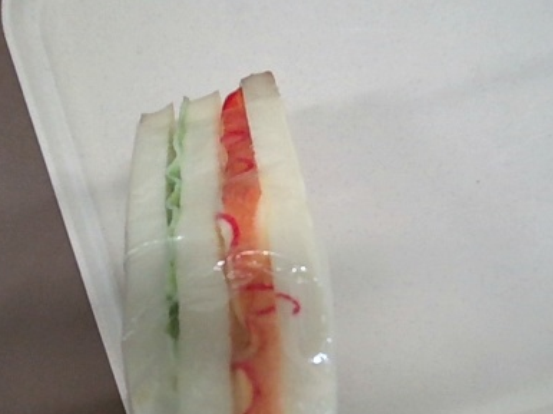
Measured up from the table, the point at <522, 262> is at 0 mm.
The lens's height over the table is 247 mm.
